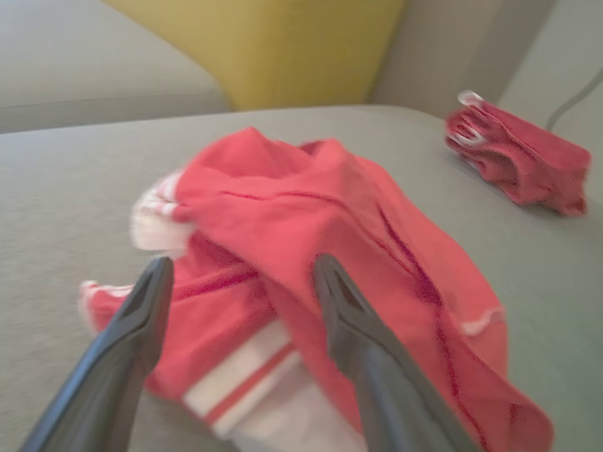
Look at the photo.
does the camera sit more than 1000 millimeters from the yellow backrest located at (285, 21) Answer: No
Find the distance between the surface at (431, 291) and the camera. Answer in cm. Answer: Roughly 14.6 centimeters
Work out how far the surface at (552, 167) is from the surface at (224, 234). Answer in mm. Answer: Roughly 367 millimeters
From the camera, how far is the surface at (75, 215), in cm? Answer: Roughly 21.8 centimeters
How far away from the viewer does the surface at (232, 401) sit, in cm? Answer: Roughly 10.7 centimeters
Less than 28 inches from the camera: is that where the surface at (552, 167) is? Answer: Yes
